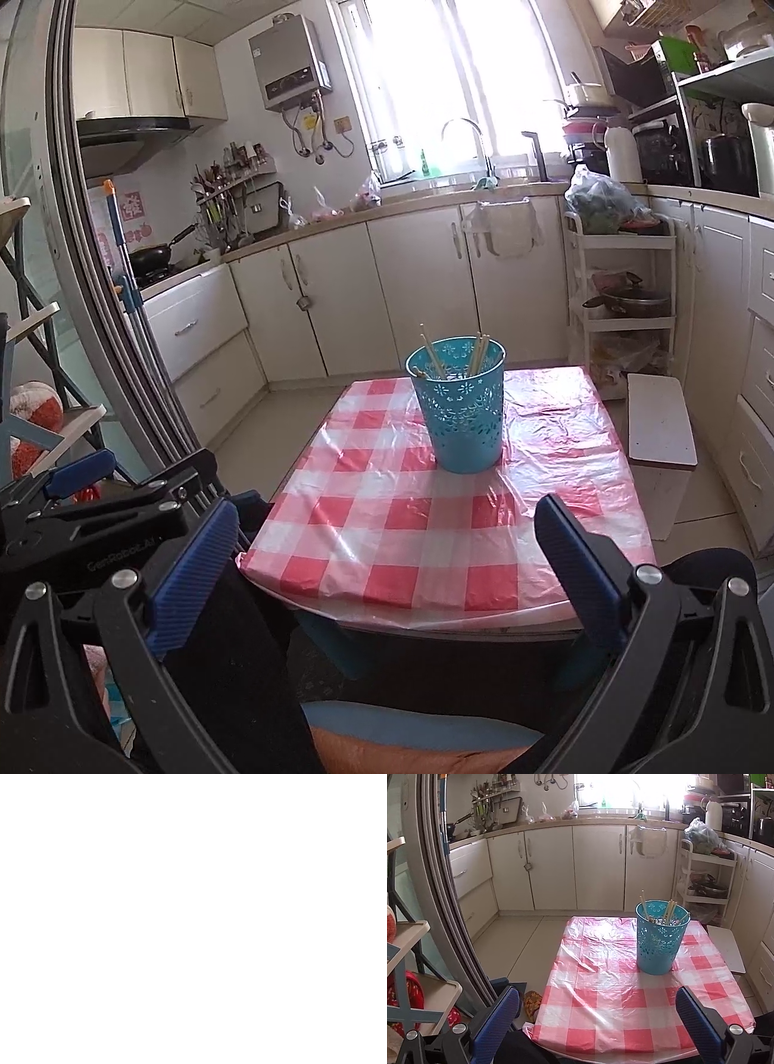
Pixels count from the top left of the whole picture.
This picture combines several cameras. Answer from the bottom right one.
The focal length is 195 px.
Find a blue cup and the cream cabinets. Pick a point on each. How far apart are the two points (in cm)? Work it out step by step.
Blue cup: pixel (660, 943), depth ≈ 42.1 cm
Cream cabinets: pixel (598, 867), depth ≈ 136.1 cm
Difference in the image plane ≈ 51.9 cm
Depth difference = 136.1 - 42.1 = 94.0 cm
Distance = √(difference in the image plane² + depth difference²) = √(51.9² + 94.0²) = 107.4 cm
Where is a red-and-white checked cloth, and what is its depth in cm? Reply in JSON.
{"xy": [613, 974], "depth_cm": 49.4}
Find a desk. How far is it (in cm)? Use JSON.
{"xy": [598, 1012], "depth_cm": 39.5}
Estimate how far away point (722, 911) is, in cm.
120.6
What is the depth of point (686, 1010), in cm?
9.5
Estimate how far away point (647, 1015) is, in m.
0.381
